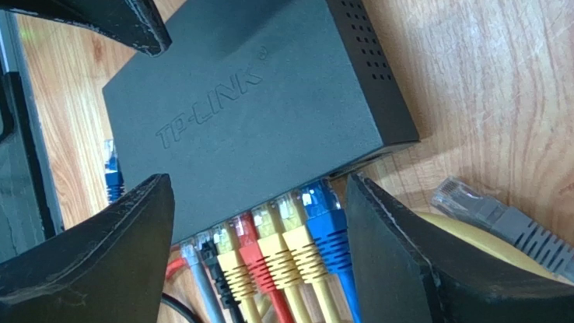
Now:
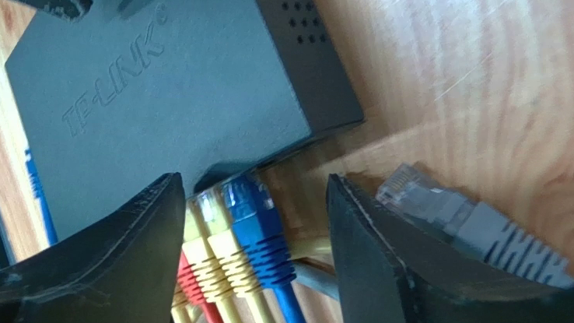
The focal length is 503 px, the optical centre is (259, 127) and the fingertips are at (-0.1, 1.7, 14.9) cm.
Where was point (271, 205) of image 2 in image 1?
[339, 206]
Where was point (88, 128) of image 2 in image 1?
[181, 142]
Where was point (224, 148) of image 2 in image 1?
[307, 157]
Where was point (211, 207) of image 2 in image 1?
[288, 207]
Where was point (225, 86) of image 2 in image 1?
[314, 109]
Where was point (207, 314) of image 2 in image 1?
[274, 300]
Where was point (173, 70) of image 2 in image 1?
[269, 96]
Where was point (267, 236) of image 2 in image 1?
[337, 230]
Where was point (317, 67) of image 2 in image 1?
[388, 97]
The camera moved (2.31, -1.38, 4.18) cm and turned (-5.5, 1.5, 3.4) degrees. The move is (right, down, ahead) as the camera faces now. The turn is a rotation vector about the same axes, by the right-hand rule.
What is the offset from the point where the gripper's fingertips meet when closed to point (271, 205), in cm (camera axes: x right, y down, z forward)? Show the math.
Same point in image 1: (339, 206)
Lens distortion: small
With the camera's turn undone = (339, 206) rotated by (5.5, -1.5, -3.4) degrees = (328, 153)
Disparity in x = 328 - 271 = 57 px
Pixels from centre = 328 - 259 = 69 px
Depth = (focal length * move right - pixels from centre * move ahead) / disparity = (503 * 2.31 - 69 * 4.18) / 57 = (1161.93 - 288.42) / 57 = 873.51 / 57 = 15.3 cm
Right of the camera = (x - centre x) * depth / focal length = (271 - 259) * 15.3 / 503 = 0.4 cm
Down from the camera = (y - centre y) * depth / focal length = (205 - 127) * 15.3 / 503 = 2.4 cm
Offset = (right, down, depth) - fingertips = (0.4, 2.4, 15.3) - (-0.1, 1.7, 14.9) = (0.5, 0.7, 0.4) cm
Between the fingers? yes
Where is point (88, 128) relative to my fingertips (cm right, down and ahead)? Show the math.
Same point in image 1: (181, 142)
Lens distortion: small
With the camera's turn undone = (181, 142) rotated by (5.5, -1.5, -3.4) degrees = (167, 99)
Disparity in x = 167 - 88 = 79 px
Pixels from centre = 167 - 259 = -92 px
Depth = (focal length * move right - pixels from centre * move ahead) / disparity = (503 * 2.31 - (-92) * 4.18) / 79 = (1161.93 - (-384.56)) / 79 = 1546.49 / 79 = 19.6 cm
Right of the camera = (x - centre x) * depth / focal length = (88 - 259) * 19.6 / 503 = -6.7 cm
Down from the camera = (y - centre y) * depth / focal length = (128 - 127) * 19.6 / 503 = 0.0 cm
Offset = (right, down, depth) - fingertips = (-6.7, 0.0, 19.6) - (-0.1, 1.7, 14.9) = (-6.6, -1.7, 4.7) cm
Between the fingers? no
